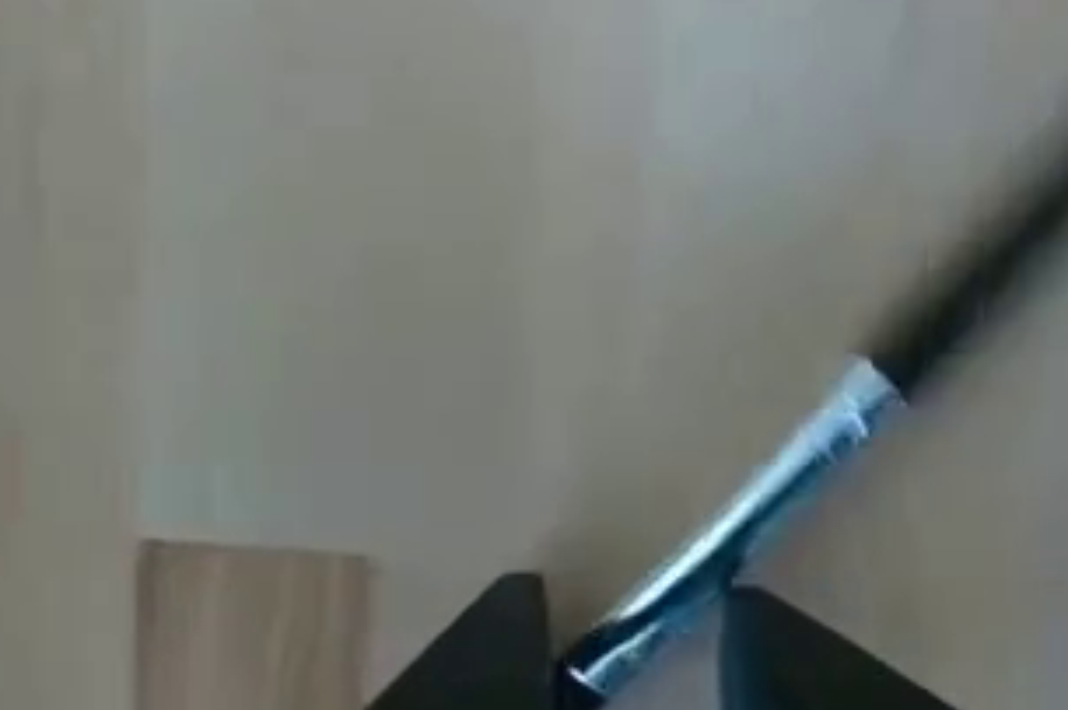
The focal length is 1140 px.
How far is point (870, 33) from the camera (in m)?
0.098
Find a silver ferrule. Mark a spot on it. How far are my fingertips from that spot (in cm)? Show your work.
Where the fingertips would meet: pixel (651, 632), depth ≈ 11.0 cm
Silver ferrule: pixel (688, 582), depth ≈ 10.7 cm
Ahead = object depth - fingertip depth = 10.7 - 11.0 = -0.3 cm
Right of the fingertips ≈ 0.3 cm
Down from the fingertips ≈ -0.5 cm
Straight-line distance = √(ahead² + right² + down²) = √((-0.3)² + 0.3² + (-0.5)²) = 0.7 cm
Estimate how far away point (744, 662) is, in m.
0.093
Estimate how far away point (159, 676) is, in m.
0.107
